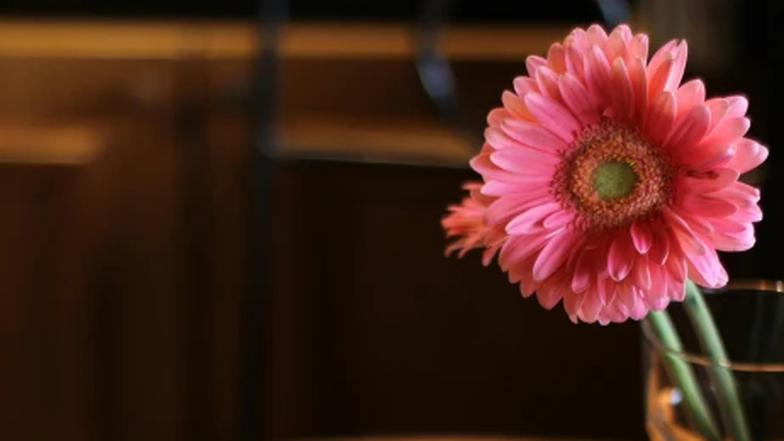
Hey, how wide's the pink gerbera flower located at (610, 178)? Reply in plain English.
It measures about 120 millimeters.
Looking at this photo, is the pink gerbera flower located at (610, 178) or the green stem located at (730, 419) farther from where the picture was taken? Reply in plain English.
The farther one is the green stem.
